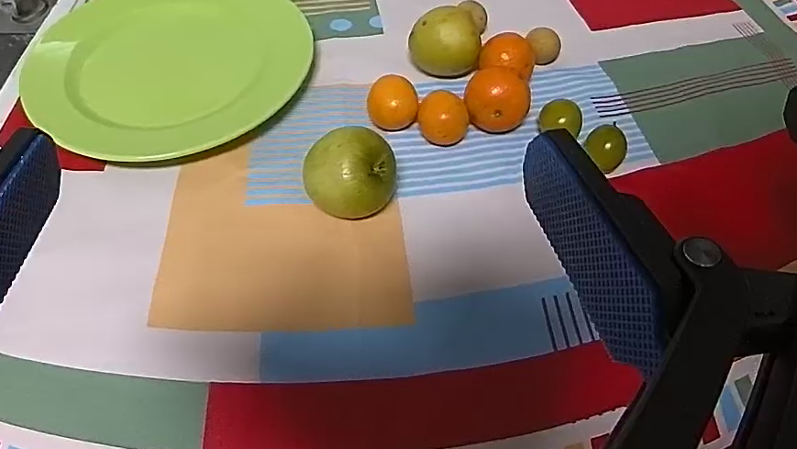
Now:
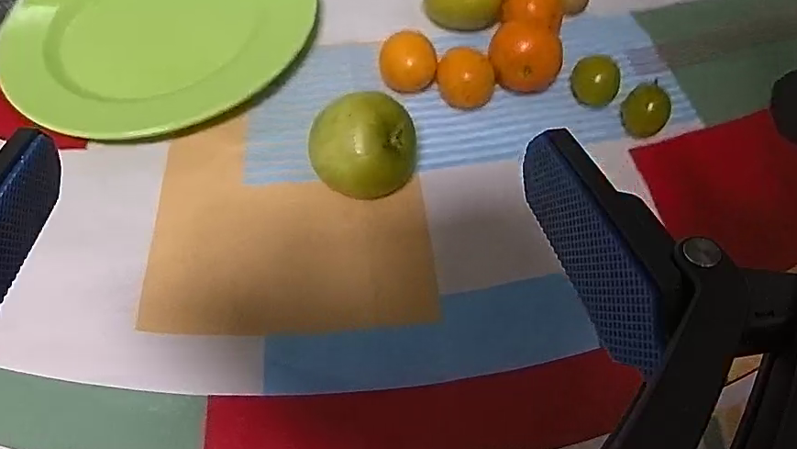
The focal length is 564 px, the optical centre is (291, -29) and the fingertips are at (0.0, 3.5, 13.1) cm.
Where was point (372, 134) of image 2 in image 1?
[358, 163]
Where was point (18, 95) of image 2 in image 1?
[42, 121]
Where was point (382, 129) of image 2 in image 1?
[367, 159]
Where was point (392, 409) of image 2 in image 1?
[370, 396]
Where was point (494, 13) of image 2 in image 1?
[472, 61]
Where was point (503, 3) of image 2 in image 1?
[481, 52]
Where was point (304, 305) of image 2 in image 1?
[297, 308]
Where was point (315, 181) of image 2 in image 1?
[307, 203]
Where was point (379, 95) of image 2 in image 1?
[365, 130]
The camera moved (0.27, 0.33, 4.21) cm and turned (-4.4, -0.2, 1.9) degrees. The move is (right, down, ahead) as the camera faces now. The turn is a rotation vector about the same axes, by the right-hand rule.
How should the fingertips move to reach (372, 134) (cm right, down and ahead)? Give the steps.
Match in image 1: (358, 163)
Lens distortion: too large to triangulate
Estimated depth ≈ 23.5 cm
Right of the camera ≈ 3.5 cm
Down from the camera ≈ 7.0 cm
From the fingertips = (right, down, depth) − fingertips = (3.5, 7.0, 23.5) − (0.0, 3.5, 13.1) = (3.5, 3.5, 10.4) cm
Would closing now pinch that exact spot? no
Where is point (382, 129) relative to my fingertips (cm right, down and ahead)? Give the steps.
Match in image 1: (367, 159)
Lens distortion: too large to triangulate
Estimated depth ≈ 23.8 cm
Right of the camera ≈ 4.0 cm
Down from the camera ≈ 6.9 cm
From the fingertips = (right, down, depth) − fingertips = (4.0, 6.9, 23.8) − (0.0, 3.5, 13.1) = (4.0, 3.4, 10.7) cm
Would closing now pinch that exact spot? no
